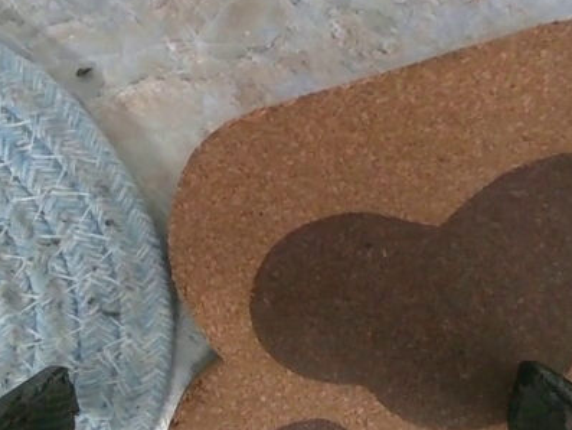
[request] What's the camera depth reading for the cork paw coaster at column 448, row 316 (inches)? Tell me briefly.
[reply] 4.0 inches.
[request] Report the depth value at point column 473, row 318. I need it in inches. Tell me briefly.
[reply] Roughly 4.0 inches.
[request] How far from the camera would you say point column 274, row 85 is (inches)? Answer in a sentence.
[reply] It's roughly 3.8 inches from the lens.
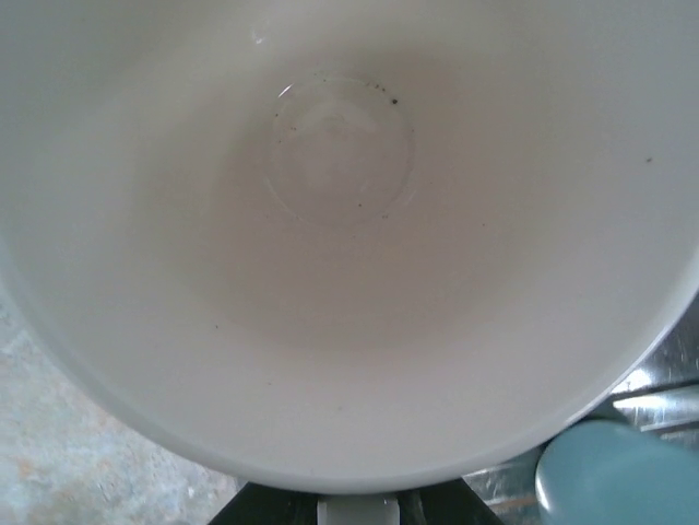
[request] What's the camera depth reading for the cup at column 339, row 219 (inches)? Tell me briefly.
[reply] 5.9 inches.
[request] Report the depth value at the pale blue handle at column 617, row 476. I need it in inches. Tell me briefly.
[reply] Roughly 6.2 inches.
[request] How far from the camera would you say point column 260, row 465 is (inches)? Answer in a sentence.
[reply] It's roughly 2.4 inches from the lens.
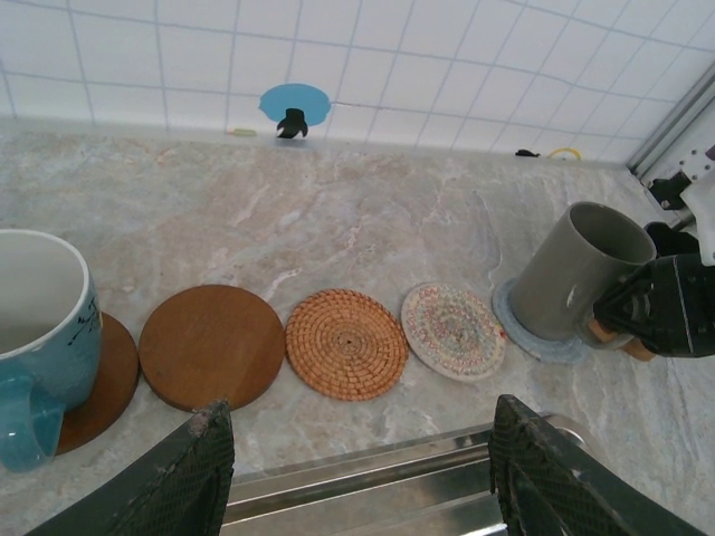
[request] What's the camera depth reading for the grey cup at column 575, row 268 (inches)? Tell me briefly.
[reply] 14.4 inches.
[request] Report the depth value at the coaster at column 549, row 348. I need it in inches. Tell me briefly.
[reply] Roughly 16.8 inches.
[request] How far from the camera would you say point column 559, row 74 is (inches)? Answer in a sentence.
[reply] It's roughly 24.1 inches from the lens.
